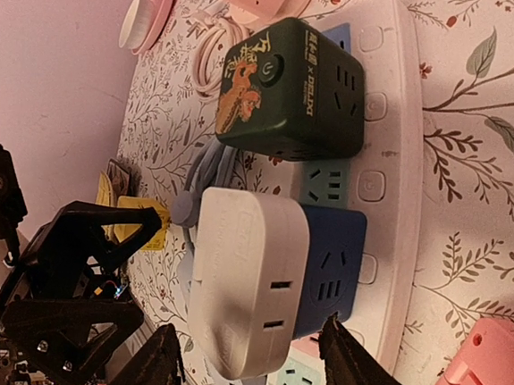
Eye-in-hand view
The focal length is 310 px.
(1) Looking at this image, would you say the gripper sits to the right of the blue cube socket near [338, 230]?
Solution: No
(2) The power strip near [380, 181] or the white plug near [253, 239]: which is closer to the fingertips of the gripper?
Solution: The white plug
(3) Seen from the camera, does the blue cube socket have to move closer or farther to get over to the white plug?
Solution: Closer
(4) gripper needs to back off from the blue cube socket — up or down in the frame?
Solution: Down
